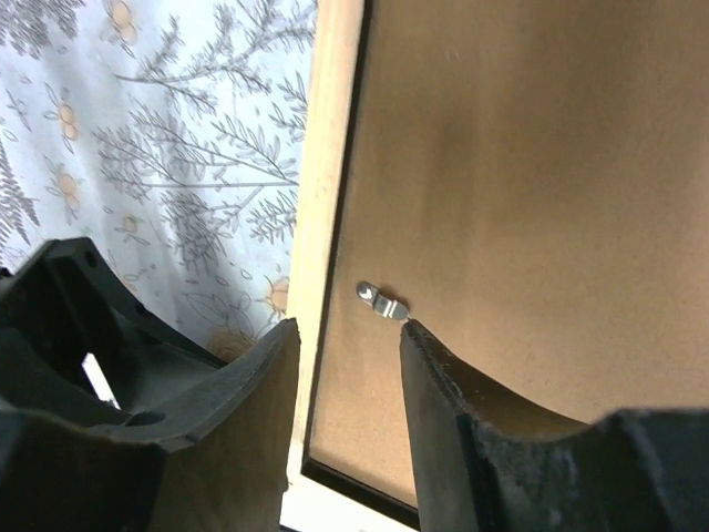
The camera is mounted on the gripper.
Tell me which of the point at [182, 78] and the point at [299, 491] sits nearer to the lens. The point at [182, 78]
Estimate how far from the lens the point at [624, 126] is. 0.131 meters
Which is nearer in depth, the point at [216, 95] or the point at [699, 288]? The point at [699, 288]
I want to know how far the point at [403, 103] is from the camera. 0.153 meters
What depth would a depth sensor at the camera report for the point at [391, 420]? 0.200 meters
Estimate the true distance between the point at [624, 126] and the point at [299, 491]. 0.206 meters
